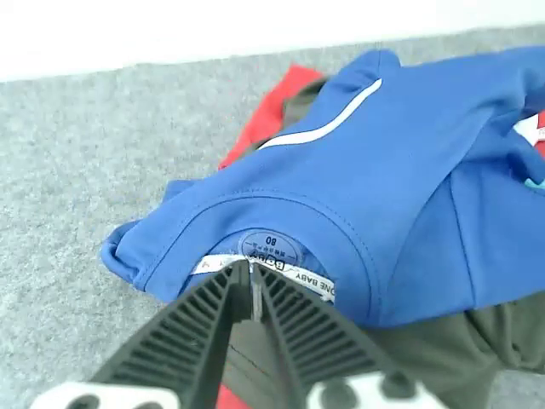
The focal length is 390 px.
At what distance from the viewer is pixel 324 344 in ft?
0.292

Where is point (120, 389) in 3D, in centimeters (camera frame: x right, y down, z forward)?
(-2.7, 3.5, 7.3)

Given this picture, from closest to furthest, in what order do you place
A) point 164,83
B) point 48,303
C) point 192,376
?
point 192,376
point 48,303
point 164,83

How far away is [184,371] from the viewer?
0.083 m

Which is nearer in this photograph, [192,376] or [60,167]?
[192,376]

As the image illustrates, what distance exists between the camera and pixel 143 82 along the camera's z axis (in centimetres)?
39.4

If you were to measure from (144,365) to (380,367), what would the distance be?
50 mm

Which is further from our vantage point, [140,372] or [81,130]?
[81,130]

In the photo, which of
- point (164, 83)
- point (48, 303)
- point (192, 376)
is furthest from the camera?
point (164, 83)

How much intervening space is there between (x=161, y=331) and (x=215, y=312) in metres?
0.015

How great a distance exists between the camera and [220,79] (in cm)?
40.3

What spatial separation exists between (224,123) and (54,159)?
0.154m

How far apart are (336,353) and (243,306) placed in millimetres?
39

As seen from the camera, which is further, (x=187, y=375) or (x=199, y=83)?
(x=199, y=83)

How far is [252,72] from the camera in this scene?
0.409 meters

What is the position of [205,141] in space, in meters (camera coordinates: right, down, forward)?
(-0.054, -0.054, 0.356)

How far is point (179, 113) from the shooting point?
14.68 inches

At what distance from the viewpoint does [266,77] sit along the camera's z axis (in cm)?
40.4

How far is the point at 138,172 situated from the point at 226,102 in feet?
0.375

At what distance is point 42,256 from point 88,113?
0.141 meters

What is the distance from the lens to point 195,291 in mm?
110

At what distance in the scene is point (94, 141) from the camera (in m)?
0.350

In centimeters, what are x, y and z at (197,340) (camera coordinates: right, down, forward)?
(-1.6, 3.3, 9.3)
